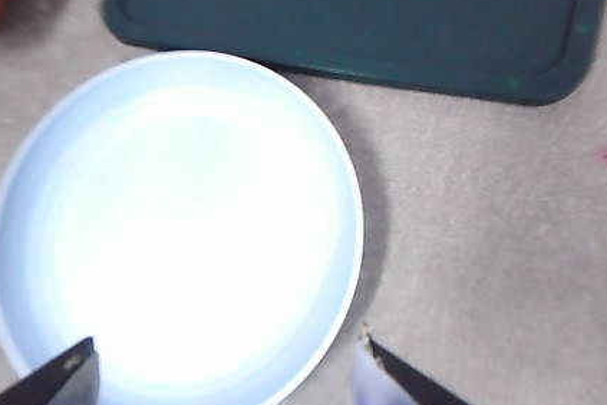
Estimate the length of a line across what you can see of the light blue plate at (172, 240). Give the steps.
Actual span ≈ 19.8 cm
Opposite edges: (30, 134), (324, 357)
Apparent span = √((324 − 30)² + (357 − 134)²) = 369 px
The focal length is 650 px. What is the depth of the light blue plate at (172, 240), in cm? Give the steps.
Depth = focal length × actual span ÷ apparent span = 650 × 19.8 ÷ 369 = 34.9 cm
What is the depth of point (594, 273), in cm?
28.7
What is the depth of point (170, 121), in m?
0.361
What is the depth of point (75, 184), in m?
0.369
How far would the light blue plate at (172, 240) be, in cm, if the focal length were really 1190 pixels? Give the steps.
Depth = focal length × actual span ÷ apparent span = 1190 × 19.8 ÷ 369 = 63.9 cm
